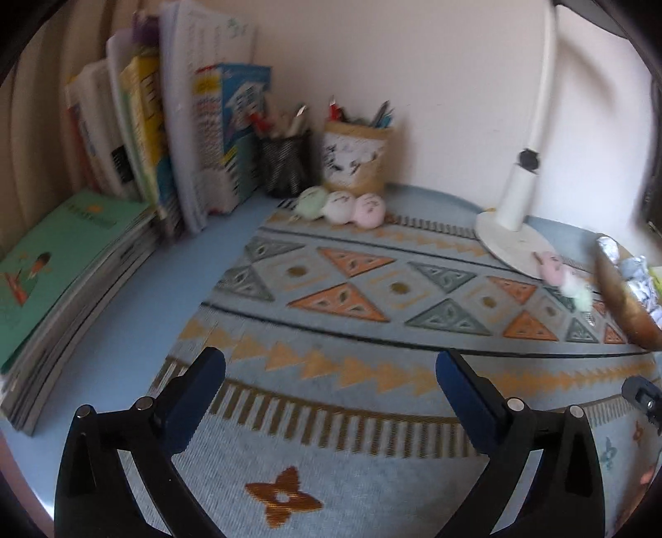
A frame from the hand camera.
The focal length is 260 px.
Can you tell me which is farther away, point [463, 363] or point [494, 268]?
Point [494, 268]
Can you tell me which is farther away, point [140, 371] or point [141, 431]?
Point [140, 371]
Can you tell me which is farther away, point [432, 448] or point [265, 233]?
Point [265, 233]
Estimate the real-world distance between point [141, 431] and point [265, 233].
27.2 centimeters
